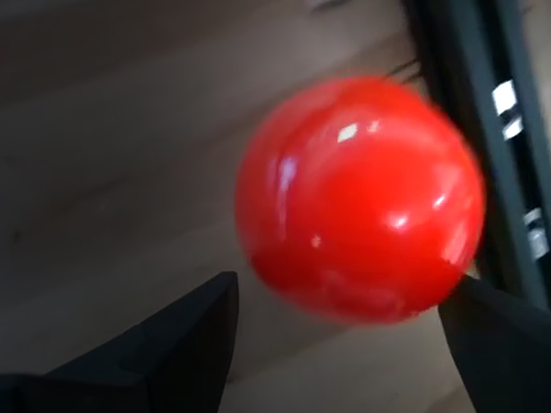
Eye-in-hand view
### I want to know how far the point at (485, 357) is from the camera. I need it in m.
0.080 m

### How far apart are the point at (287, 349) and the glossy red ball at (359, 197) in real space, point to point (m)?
0.063 m

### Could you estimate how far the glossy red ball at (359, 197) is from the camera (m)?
0.081 m

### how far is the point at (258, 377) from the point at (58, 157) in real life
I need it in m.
0.081 m

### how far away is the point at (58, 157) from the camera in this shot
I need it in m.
0.106 m

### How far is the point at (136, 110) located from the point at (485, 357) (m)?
0.099 m

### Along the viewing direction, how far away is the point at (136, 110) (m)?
0.108 m

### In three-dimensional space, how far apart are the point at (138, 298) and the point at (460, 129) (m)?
0.100 m

